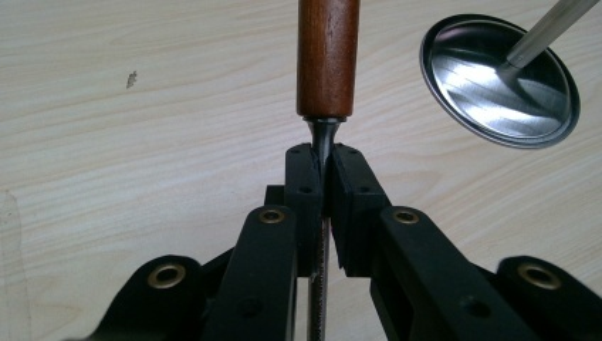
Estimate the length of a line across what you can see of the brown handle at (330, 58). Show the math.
Physical size ~ 1.8 cm
Edges: (299, 57), (356, 59)
Size in the image = sqrt((356 - 299)**2 + (59 - 57)**2) = 57 px
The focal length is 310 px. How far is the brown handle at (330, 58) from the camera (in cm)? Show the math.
Depth = focal length * physical size / size in the image = 310 * 1.8 / 57 = 9.8 cm
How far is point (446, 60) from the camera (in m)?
0.268
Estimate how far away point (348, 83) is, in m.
0.098
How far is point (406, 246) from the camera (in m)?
0.066
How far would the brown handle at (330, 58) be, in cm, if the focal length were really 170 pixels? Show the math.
Depth = focal length * physical size / size in the image = 170 * 1.8 / 57 = 5.4 cm
